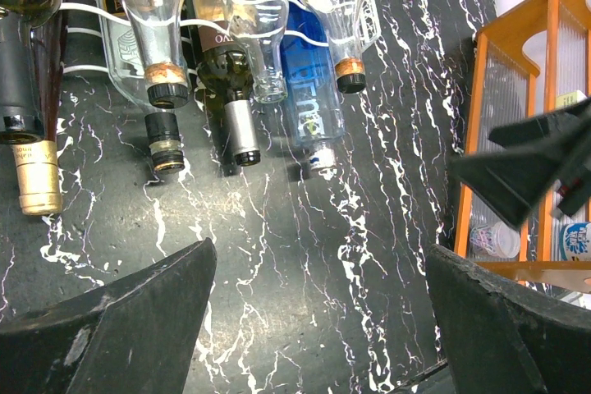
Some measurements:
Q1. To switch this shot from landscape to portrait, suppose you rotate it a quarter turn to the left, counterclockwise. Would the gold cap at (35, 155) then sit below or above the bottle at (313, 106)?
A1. below

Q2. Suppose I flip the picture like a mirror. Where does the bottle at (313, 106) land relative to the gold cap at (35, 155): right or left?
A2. left

